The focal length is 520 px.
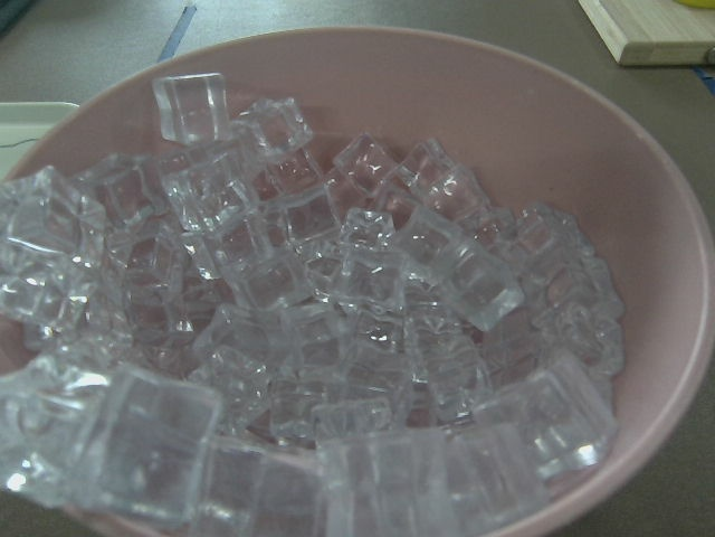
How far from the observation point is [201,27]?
0.434 meters

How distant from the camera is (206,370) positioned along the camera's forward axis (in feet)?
0.594

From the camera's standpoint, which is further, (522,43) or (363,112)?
(522,43)

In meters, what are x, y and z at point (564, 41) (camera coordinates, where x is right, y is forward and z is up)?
(0.161, 0.404, 0.179)

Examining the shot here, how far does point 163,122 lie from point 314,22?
0.282m

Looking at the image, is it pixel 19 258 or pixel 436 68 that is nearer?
pixel 19 258

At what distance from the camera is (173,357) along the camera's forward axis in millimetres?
187

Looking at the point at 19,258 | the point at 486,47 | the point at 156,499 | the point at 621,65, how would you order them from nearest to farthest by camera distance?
1. the point at 156,499
2. the point at 19,258
3. the point at 486,47
4. the point at 621,65

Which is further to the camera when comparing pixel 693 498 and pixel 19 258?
pixel 693 498

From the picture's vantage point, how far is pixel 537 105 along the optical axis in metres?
0.197

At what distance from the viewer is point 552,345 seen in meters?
0.170

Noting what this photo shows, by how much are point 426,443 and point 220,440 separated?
0.115 ft

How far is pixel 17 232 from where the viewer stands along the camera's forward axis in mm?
144

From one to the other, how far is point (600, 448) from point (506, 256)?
0.315 feet

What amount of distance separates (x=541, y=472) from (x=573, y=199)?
115 millimetres

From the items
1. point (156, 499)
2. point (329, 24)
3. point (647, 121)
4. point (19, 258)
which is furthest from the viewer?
point (329, 24)

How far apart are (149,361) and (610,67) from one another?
1.216 ft

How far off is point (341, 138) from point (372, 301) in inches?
3.30

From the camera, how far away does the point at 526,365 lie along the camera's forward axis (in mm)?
177

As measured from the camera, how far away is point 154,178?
0.651 feet

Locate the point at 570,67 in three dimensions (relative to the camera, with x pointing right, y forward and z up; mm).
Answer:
(155, 379, 149)

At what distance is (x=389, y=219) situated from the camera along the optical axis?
0.210 metres

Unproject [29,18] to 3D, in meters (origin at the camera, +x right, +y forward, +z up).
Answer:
(-0.288, 0.452, 0.222)
